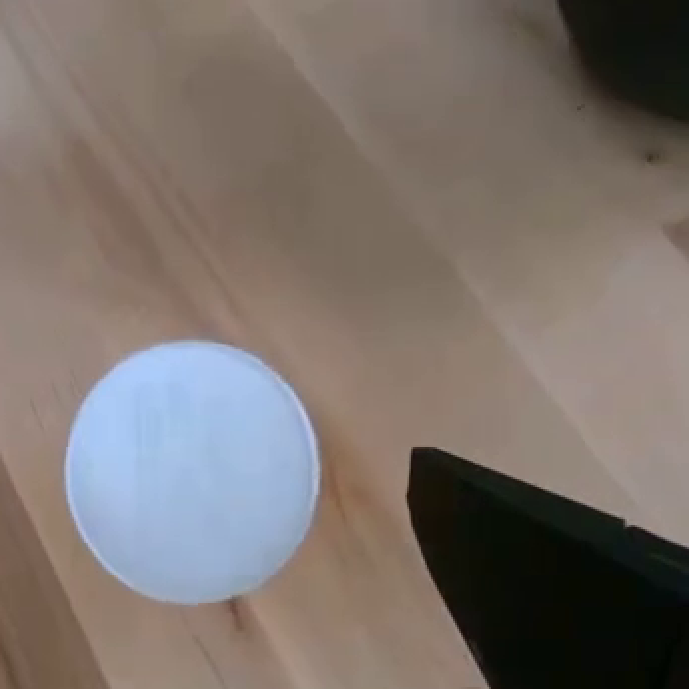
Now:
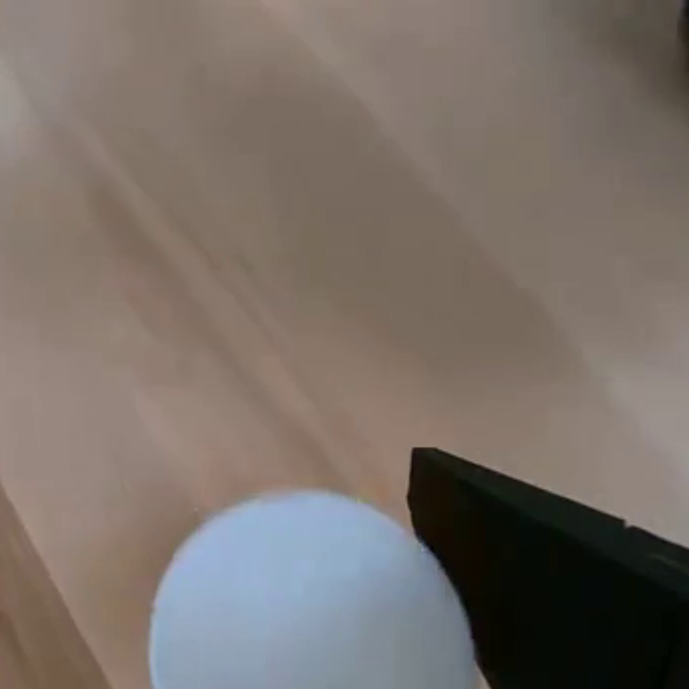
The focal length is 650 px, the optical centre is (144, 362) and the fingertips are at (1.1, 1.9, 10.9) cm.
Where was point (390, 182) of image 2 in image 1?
[321, 141]
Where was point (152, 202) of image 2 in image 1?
[121, 153]
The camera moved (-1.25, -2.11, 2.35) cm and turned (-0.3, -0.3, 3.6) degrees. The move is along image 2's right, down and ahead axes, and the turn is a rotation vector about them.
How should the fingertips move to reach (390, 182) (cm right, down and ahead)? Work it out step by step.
In image 1: (321, 141)
Lens distortion: small
Corrected for the turn = (321, 141) rotated by (0.3, 0.3, -3.6) degrees = (311, 126)
Shift in x = 311 - 390 = -79 px
Pixels from centre = 311 - 144 = 167 px
Depth = (focal length * move right - pixels from centre * move ahead) / shift = (650 * (-1.25) - 167 * 2.35) / (-79) = (-812.5 - 392.45) / (-79) = -1204.95 / (-79) = 15.3 cm
Right of the camera = (x - centre x) * depth / focal length = (390 - 144) * 15.3 / 650 = 5.8 cm
Down from the camera = (y - centre y) * depth / focal length = (182 - 362) * 15.3 / 650 = -4.2 cm
Offset = (right, down, depth) - fingertips = (5.8, -4.2, 15.3) - (1.1, 1.9, 10.9) = (4.7, -6.1, 4.4) cm
Between the fingers? no
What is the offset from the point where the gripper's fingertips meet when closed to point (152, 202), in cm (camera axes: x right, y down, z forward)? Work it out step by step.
In image 1: (121, 153)
Lens distortion: small
Corrected for the turn = (121, 153) rotated by (0.3, 0.3, -3.6) degrees = (111, 151)
Shift in y = 151 - 202 = -51 px
Pixels from centre = 151 - 362 = -211 px
Depth = (focal length * move down - pixels from centre * move ahead) / shift = (650 * (-2.11) - (-211) * 2.35) / (-51) = (-1371.5 - (-495.85)) / (-51) = -875.65 / (-51) = 17.2 cm
Right of the camera = (x - centre x) * depth / focal length = (152 - 144) * 17.2 / 650 = 0.2 cm
Down from the camera = (y - centre y) * depth / focal length = (202 - 362) * 17.2 / 650 = -4.2 cm
Offset = (right, down, depth) - fingertips = (0.2, -4.2, 17.2) - (1.1, 1.9, 10.9) = (-0.9, -6.1, 6.3) cm
Between the fingers? no
